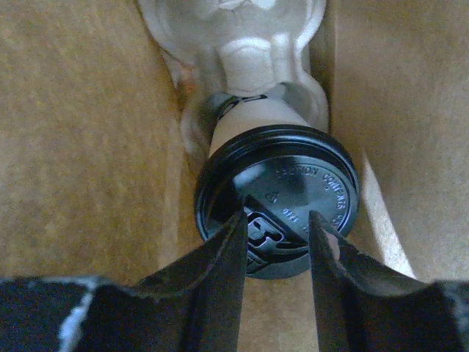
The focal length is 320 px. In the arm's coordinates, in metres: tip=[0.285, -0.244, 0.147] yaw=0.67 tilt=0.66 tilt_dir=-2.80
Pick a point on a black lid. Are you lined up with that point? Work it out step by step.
Black lid: pixel (279, 174)
Going straight down, the gripper lands at: (294, 198)
Error right in the image ≈ -0.009 m
Error up in the image ≈ 0.013 m
Image right, in the arm's axes = (cos(yaw), sin(yaw)) = (cos(0.67), sin(0.67)) = (0.784, 0.621)
Image up, in the arm's axes = (-sin(yaw), cos(yaw)) = (-0.621, 0.784)
Move = error right × image right + error up × image up = -0.009 × (0.784, 0.621) + 0.013 × (-0.621, 0.784) = (-0.015, 0.005) m
New position = tip + move = (0.285, -0.244) + (-0.015, 0.005) = (0.270, -0.239) m
Distance to move = √((-0.015)² + 0.005²) = 0.016 m
Lined up (within 0.02 m)? 0.016 < 0.02, so yes
